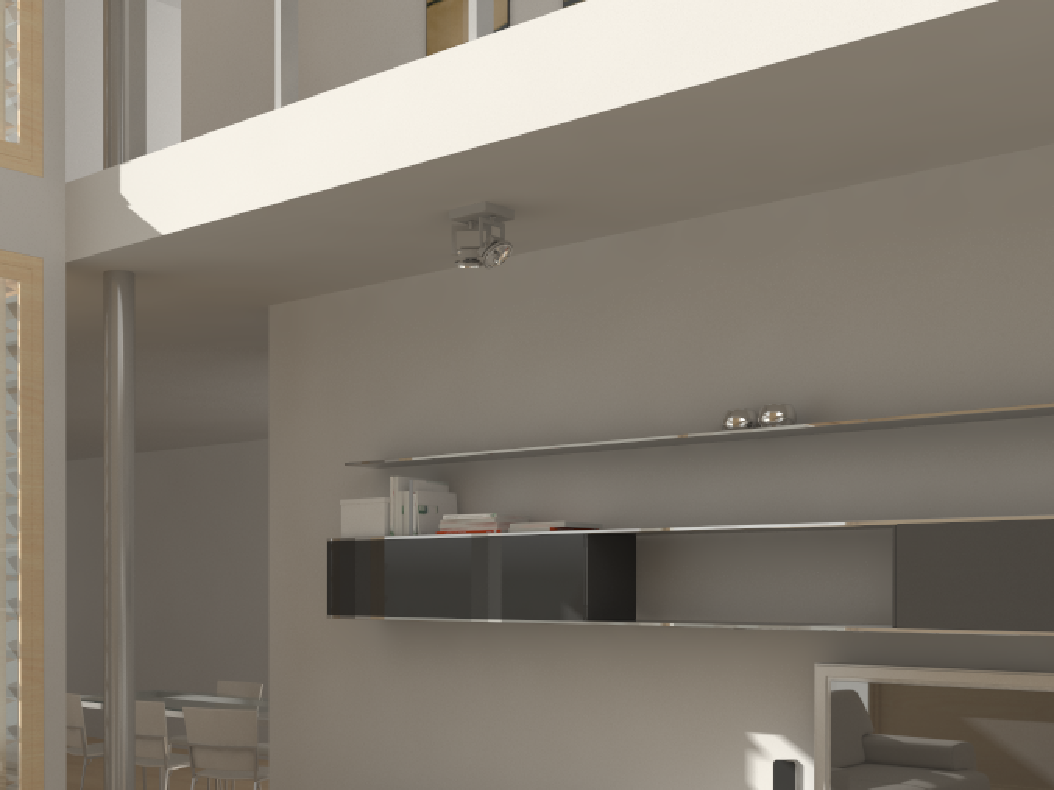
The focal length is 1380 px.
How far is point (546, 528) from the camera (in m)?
4.809
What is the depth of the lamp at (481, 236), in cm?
449.5
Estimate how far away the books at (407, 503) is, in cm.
528.3
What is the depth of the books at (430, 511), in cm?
522.2
